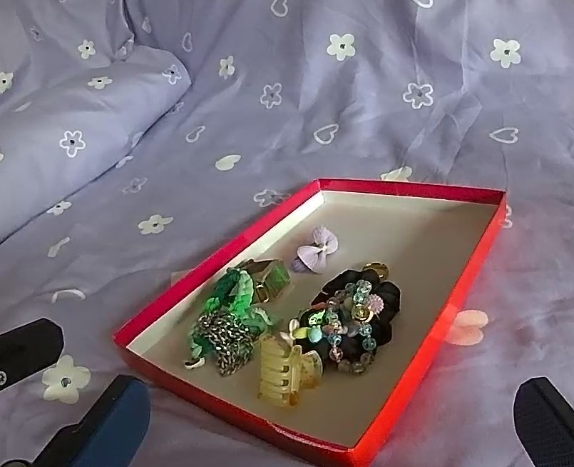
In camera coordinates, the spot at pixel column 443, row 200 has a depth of 40.3 centimeters.
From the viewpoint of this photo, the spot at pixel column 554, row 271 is 28.6 centimeters away.
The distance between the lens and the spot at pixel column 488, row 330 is 25.6 centimeters.
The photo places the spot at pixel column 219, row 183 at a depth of 56.5 centimeters.
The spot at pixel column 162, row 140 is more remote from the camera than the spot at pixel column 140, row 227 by 24.0 centimeters.
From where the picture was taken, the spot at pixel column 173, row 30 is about 80.4 centimeters away.
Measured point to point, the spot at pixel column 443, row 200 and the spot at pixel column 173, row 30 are 67.3 centimeters apart.
